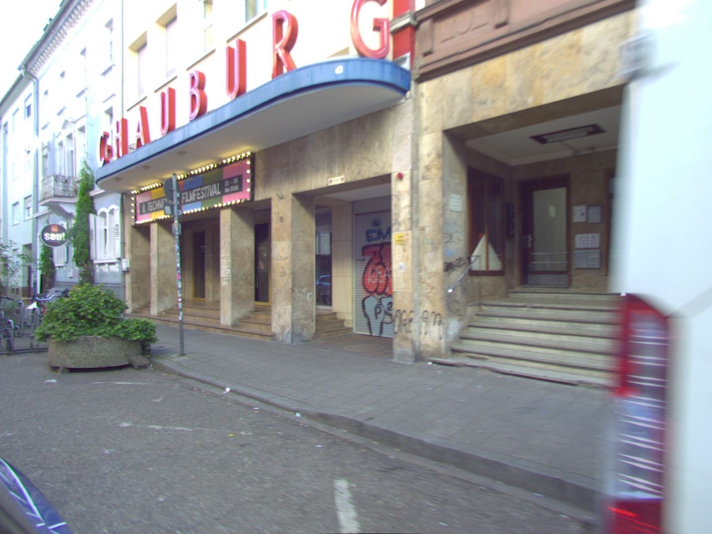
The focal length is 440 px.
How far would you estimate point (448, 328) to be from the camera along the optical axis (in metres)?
6.57

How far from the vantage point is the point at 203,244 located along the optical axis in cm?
1682

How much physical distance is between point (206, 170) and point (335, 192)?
4274mm

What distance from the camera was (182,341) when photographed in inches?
383

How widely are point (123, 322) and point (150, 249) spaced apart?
6443 mm

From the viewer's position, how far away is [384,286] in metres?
9.47

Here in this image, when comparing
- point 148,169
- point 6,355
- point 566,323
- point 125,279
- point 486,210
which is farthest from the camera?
point 125,279

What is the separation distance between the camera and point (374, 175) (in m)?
7.33

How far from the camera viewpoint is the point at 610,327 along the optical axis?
19.3ft

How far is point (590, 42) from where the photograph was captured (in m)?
1.13

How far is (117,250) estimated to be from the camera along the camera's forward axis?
1552 cm

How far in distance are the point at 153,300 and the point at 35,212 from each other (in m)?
16.1

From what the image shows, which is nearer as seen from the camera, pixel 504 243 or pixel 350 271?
pixel 504 243

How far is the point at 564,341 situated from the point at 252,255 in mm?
7354

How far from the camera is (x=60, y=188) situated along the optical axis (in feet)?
62.2

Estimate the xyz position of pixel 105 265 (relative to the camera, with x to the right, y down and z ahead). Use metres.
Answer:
(-9.12, -0.04, 16.58)

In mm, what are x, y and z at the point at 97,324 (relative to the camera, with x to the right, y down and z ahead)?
(-4353, 933, 7661)

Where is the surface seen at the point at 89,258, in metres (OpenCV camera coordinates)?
(-10.36, -0.31, 17.69)

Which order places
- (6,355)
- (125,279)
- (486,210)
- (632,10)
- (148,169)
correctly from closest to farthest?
1. (632,10)
2. (486,210)
3. (6,355)
4. (148,169)
5. (125,279)

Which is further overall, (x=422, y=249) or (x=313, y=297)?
(x=313, y=297)

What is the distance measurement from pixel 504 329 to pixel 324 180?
4028 millimetres

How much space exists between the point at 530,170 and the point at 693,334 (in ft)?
16.0

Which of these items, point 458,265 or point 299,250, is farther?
point 299,250
